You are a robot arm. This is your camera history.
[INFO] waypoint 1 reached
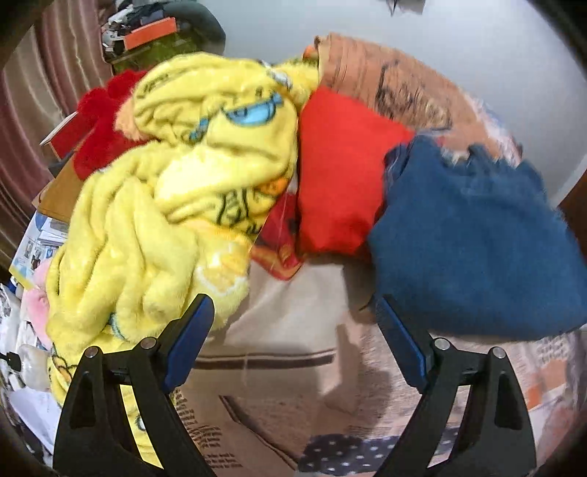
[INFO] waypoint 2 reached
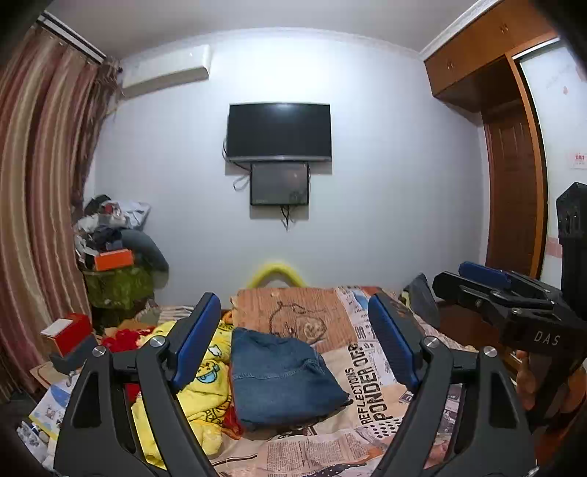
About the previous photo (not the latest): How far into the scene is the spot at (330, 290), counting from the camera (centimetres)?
Somewhere near 19.5 cm.
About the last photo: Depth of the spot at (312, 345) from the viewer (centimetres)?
That's 68.5 cm.
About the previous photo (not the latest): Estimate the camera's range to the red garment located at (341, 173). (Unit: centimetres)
Somewhere near 20.7 cm.
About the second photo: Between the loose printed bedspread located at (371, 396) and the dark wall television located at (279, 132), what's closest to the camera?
Going with the loose printed bedspread.
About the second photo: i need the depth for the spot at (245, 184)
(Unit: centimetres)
Roughly 153.5 cm from the viewpoint.
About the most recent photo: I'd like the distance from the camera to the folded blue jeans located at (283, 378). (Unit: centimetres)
Close to 44.7 cm.
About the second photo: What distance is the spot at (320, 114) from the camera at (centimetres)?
I'd estimate 142.6 cm.
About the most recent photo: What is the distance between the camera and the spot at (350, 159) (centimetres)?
Approximately 156.2 cm.
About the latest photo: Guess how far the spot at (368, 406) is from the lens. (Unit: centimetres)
Approximately 37.2 cm.
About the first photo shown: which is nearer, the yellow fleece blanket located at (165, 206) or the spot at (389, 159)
The nearer one is the yellow fleece blanket located at (165, 206).
